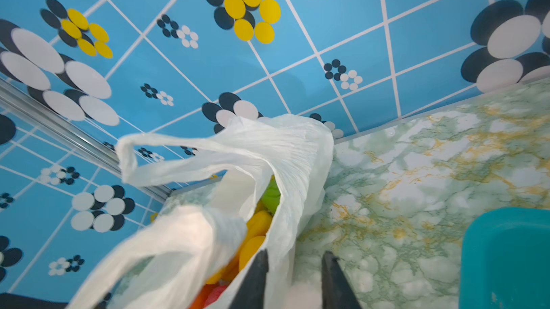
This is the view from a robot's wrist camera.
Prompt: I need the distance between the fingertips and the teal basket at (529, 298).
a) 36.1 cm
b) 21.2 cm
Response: b)

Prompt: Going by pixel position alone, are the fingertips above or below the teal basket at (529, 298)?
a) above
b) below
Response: a)

